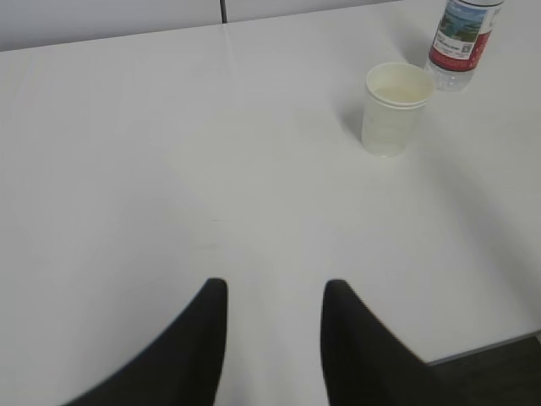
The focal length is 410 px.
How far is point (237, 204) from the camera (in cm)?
43.6
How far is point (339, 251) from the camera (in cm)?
39.7
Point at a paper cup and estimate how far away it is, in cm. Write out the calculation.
Position in the image: (395, 107)
Edge pixels: (365, 96), (417, 120)
Size in the image = sqrt((417 - 365)^2 + (120 - 96)^2) = 57 px
Physical size: about 6.0 cm
Depth = focal length * physical size / size in the image = 410 * 6.0 / 57 = 43.2 cm
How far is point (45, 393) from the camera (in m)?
0.317
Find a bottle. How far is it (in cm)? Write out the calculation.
Position in the image: (464, 44)
Edge pixels: (436, 30), (484, 49)
Size in the image = sqrt((484 - 436)^2 + (49 - 30)^2) = 52 px
Physical size: about 6.2 cm
Depth = focal length * physical size / size in the image = 410 * 6.2 / 52 = 48.9 cm
